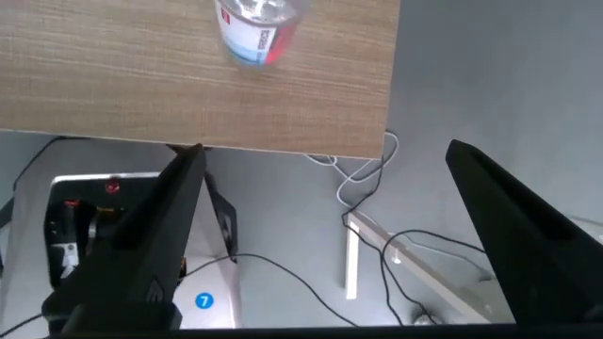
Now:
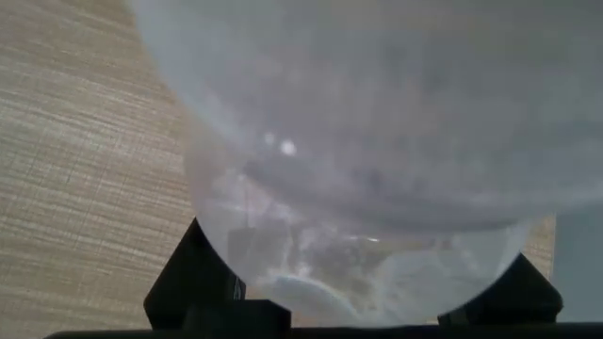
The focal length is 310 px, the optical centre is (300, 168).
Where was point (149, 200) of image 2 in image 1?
[107, 27]
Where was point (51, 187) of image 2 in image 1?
[34, 26]
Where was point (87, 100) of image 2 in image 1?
out of view
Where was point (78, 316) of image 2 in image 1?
[88, 106]
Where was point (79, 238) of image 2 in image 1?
[69, 59]
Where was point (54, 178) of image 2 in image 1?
[33, 19]
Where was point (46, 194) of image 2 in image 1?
[33, 32]
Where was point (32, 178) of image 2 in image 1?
[17, 21]
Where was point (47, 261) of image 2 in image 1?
[54, 76]
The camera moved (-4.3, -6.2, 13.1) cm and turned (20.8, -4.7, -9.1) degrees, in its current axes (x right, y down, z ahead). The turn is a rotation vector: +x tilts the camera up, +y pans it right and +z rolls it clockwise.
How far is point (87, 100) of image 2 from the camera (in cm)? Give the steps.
In image 1: out of view, so can't triangulate
Depth ≈ 19.6 cm
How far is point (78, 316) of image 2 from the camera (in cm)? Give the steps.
In image 1: (88, 106)
Lens distortion: small
Corrected for the turn = (88, 106) rotated by (-20.8, 4.7, 9.1) degrees = (130, 191)
Disparity in y = 191 − 316 = -125 px
Pixels from centre = 191 − 168 = 23 px
Depth = (focal length × move down − pixels from centre × move ahead) / disparity = (310 × (-6.2) − 23 × 13.1) / (-125) = (-1922 − 301.3) / (-125) = -2223.3 / (-125) = 17.8 cm
